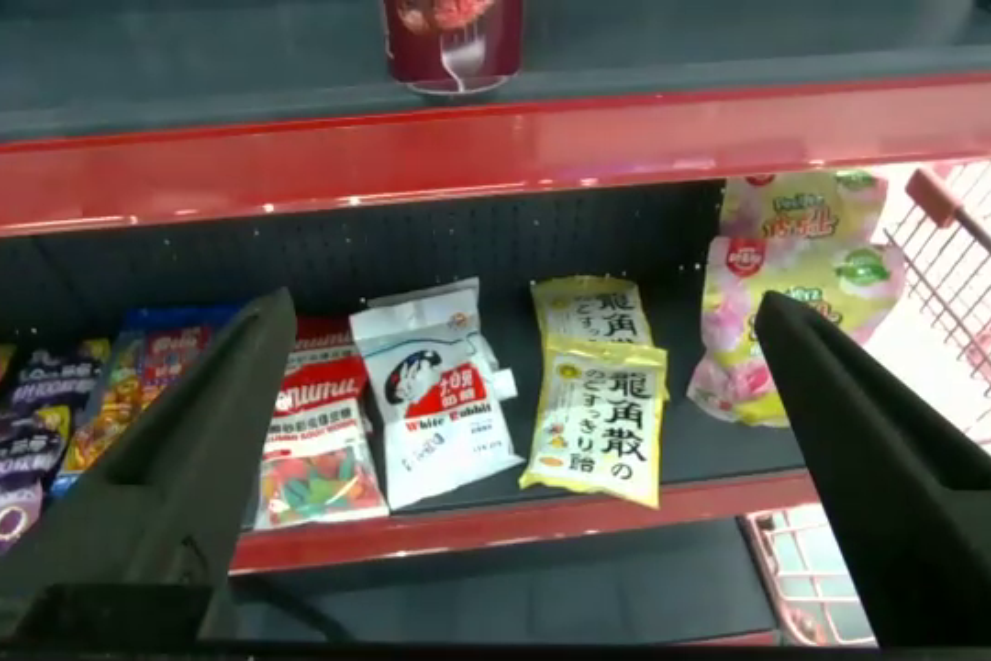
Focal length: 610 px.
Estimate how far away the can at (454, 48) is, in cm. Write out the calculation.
Real size: about 6.0 cm
Edges: (388, 48), (522, 48)
Apparent size = 522 - 388 = 134 px
Distance = focal length * real size / apparent size = 610 * 6.0 / 134 = 27.3 cm
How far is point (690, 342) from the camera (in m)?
0.714
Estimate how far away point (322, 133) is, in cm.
27.0
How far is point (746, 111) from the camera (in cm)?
28.5
